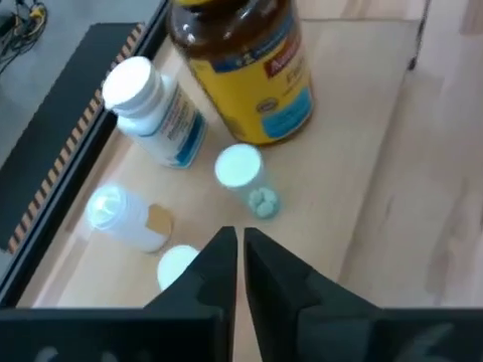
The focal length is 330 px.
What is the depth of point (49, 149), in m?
1.86
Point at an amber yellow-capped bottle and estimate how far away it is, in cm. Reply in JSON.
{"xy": [234, 35], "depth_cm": 16.7}
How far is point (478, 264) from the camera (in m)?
0.21
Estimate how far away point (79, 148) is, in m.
0.38
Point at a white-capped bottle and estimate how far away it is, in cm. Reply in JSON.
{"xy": [161, 121], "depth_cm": 22.8}
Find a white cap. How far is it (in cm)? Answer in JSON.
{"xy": [239, 162], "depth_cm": 18.4}
